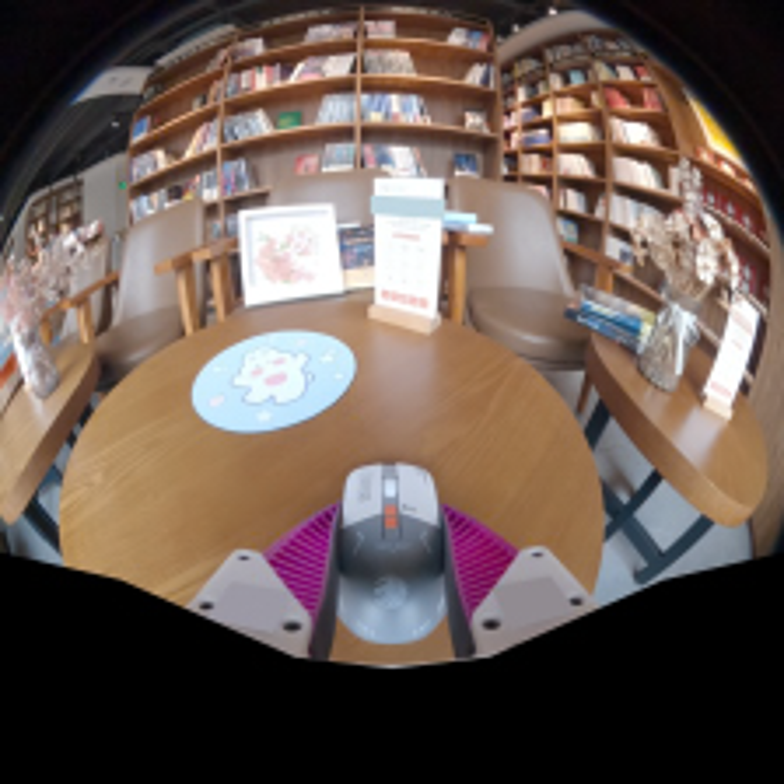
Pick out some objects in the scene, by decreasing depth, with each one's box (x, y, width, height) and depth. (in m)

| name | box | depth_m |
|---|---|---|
| book | [294, 154, 28, 21] | 1.524 |
| book | [455, 154, 25, 24] | 1.521 |
| book | [322, 144, 32, 28] | 1.369 |
| brown leather chair | [448, 178, 140, 193] | 0.973 |
| brown leather chair | [266, 168, 122, 56] | 0.888 |
| book | [336, 224, 38, 66] | 0.853 |
| white framed picture | [238, 203, 105, 101] | 0.765 |
| white sign stand | [368, 178, 76, 158] | 0.354 |
| round blue mouse pad | [192, 332, 165, 102] | 0.323 |

